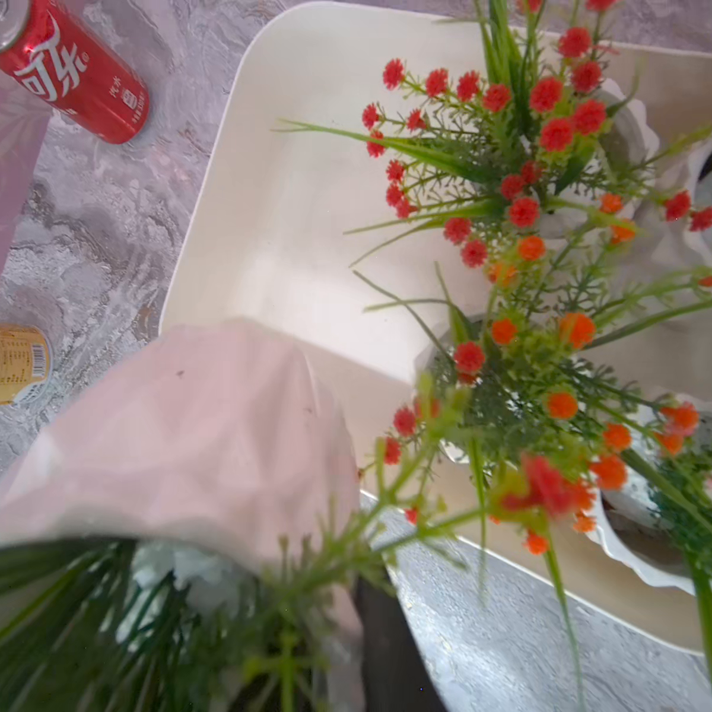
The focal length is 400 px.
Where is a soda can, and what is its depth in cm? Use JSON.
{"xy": [44, 48], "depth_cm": 27.9}
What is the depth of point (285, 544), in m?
0.077
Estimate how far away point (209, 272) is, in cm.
29.6
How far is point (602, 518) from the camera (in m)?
0.189
